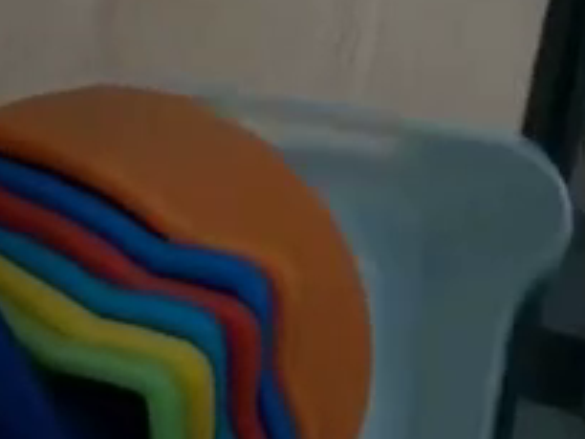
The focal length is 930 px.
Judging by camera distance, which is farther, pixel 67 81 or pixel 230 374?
pixel 67 81

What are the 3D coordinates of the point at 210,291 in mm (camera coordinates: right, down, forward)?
(-8, 7, 92)

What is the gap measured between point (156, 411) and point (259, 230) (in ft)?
0.077

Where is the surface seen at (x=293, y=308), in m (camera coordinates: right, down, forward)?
(0.000, 0.010, 0.100)

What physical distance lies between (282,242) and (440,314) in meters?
0.219

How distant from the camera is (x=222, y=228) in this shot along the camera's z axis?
3.76 inches

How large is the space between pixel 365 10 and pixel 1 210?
0.830ft

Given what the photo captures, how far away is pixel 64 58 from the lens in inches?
11.98

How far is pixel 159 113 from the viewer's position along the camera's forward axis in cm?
10.6

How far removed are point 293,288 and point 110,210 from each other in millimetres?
21

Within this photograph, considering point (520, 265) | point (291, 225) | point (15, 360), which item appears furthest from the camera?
point (520, 265)

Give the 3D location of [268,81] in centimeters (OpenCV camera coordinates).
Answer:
(-1.0, -4.5, 32.0)

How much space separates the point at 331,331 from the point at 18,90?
0.726 feet

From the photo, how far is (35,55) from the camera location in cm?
30.2

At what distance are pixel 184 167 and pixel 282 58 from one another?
0.227 meters

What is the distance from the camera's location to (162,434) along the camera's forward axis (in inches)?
3.42

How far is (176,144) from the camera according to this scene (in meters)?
0.103

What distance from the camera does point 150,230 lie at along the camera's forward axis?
0.305 feet

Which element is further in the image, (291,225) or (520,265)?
(520,265)

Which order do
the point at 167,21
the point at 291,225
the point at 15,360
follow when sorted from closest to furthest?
the point at 15,360 < the point at 291,225 < the point at 167,21

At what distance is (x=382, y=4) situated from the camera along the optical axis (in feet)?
1.085

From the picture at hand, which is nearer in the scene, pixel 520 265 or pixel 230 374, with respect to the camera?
pixel 230 374

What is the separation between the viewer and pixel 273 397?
0.095 meters
